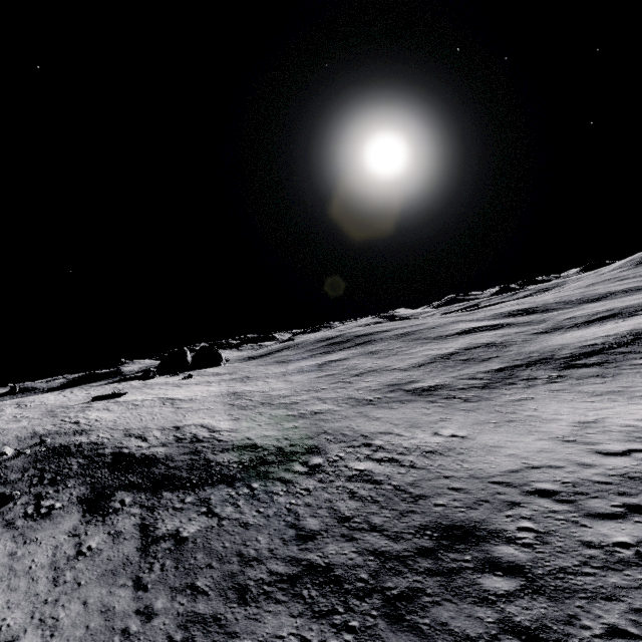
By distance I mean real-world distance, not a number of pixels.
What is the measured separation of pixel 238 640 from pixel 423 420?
18106 millimetres

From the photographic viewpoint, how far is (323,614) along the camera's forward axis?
34.7ft

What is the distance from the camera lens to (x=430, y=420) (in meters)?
24.5

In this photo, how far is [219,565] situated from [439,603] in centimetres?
925

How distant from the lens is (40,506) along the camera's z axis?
20.8 metres

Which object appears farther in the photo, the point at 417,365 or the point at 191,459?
the point at 417,365

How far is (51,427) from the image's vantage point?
1305 inches

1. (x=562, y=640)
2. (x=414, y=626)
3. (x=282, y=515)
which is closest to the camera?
(x=562, y=640)

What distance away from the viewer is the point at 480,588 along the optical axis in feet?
32.8

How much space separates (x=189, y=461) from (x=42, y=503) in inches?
353

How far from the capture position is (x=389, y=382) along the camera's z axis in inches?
1518

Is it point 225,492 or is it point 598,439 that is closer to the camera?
point 598,439

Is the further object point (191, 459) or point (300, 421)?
point (300, 421)

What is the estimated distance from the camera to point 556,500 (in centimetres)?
1290

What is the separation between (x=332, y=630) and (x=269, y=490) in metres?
9.87

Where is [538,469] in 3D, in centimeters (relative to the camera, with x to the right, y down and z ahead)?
(1028, 705, 1520)

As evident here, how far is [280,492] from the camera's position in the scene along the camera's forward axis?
18703 millimetres

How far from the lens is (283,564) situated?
1320 cm

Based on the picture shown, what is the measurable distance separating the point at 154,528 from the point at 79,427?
22.0 m

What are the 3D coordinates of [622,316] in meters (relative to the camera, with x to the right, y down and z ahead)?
(41.85, -0.63, 44.56)

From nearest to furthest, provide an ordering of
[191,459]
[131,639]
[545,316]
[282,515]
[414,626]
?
[414,626]
[131,639]
[282,515]
[191,459]
[545,316]

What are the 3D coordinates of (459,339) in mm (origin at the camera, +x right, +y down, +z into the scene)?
(25522, 3409, 58969)

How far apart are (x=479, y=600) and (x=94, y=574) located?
1647 cm
